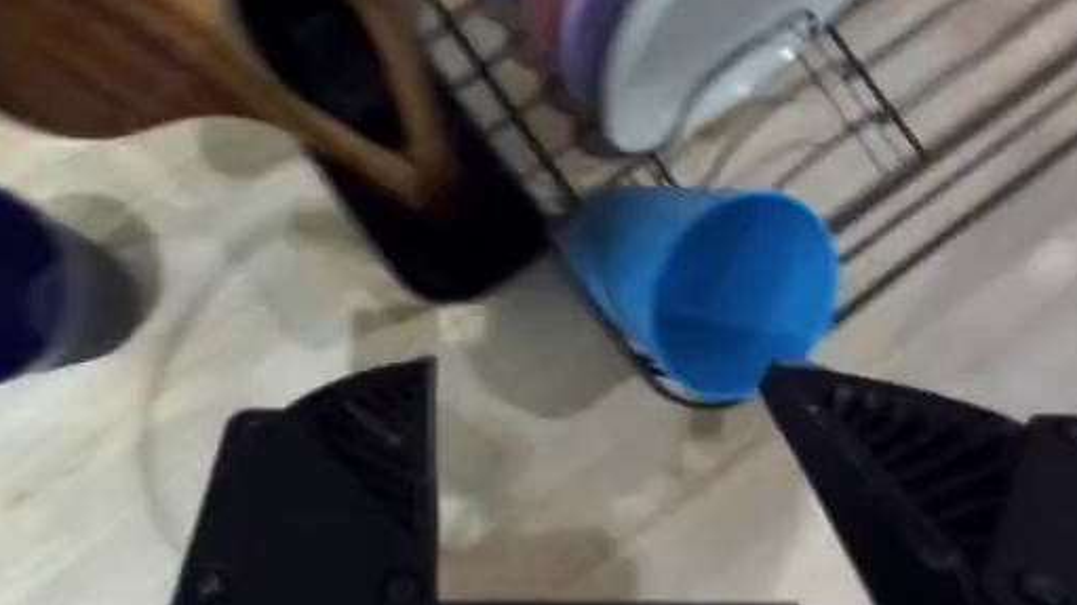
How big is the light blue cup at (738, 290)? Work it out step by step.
Physical size ≈ 9.2 cm
Edges: (632, 189), (807, 356)
Apparent size = sqrt((807 - 632)^2 + (356 - 189)^2) = 242 px
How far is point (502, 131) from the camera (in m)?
0.38
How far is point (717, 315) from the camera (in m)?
0.33
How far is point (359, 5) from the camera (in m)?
0.23
